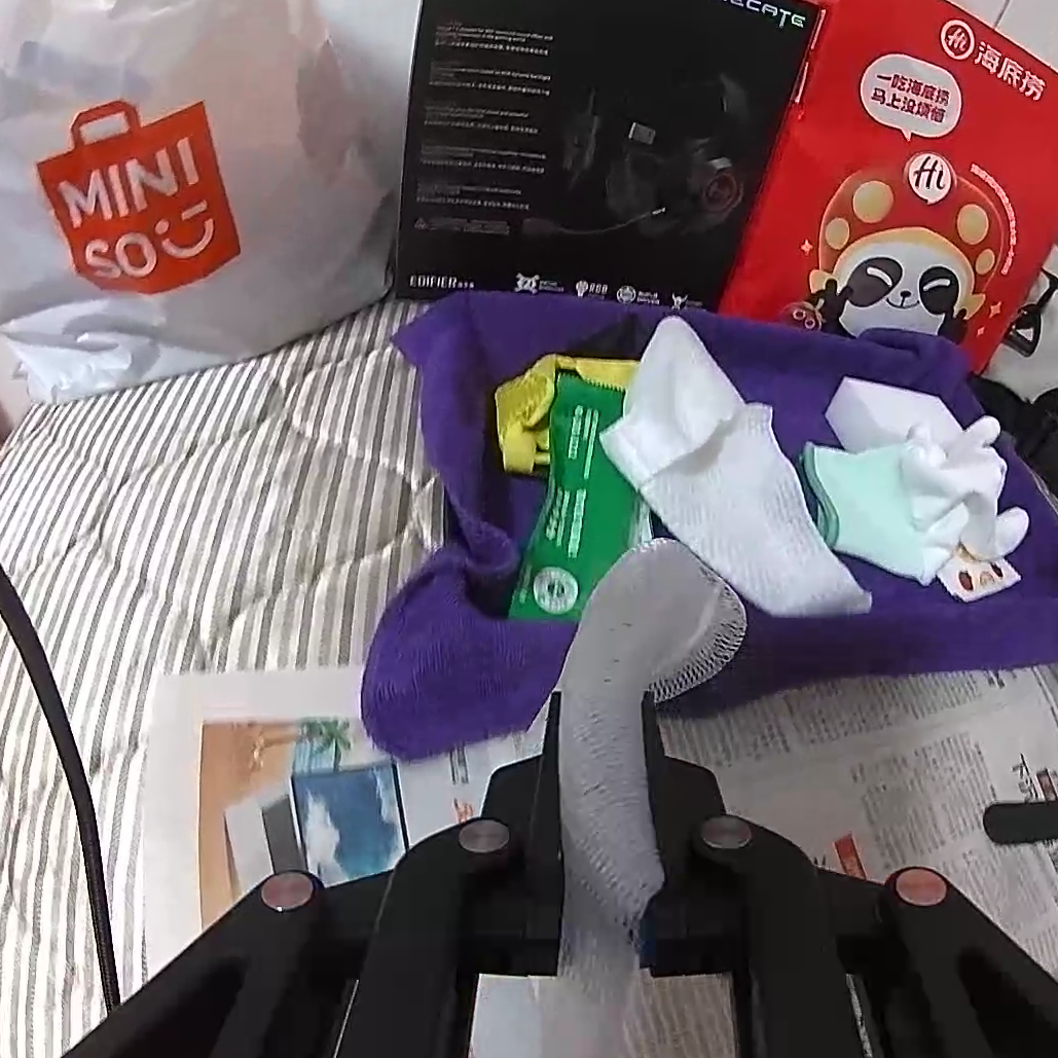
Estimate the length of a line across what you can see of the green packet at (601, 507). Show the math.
Actual span ~ 4.1 cm
Edge pixels: (546, 496), (647, 517)
Span in the image = sqrt((647 - 546)**2 + (517 - 496)**2) = 103 px
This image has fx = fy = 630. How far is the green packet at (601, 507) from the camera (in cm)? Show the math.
Distance from the camera = focal length * actual span / span in the image = 630 * 4.1 / 103 = 25.1 cm
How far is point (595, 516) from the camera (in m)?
0.247
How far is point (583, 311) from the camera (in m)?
0.319
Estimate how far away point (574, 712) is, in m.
0.099
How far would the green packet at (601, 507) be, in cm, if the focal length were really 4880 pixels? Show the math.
Distance from the camera = focal length * actual span / span in the image = 4880 * 4.1 / 103 = 194.3 cm
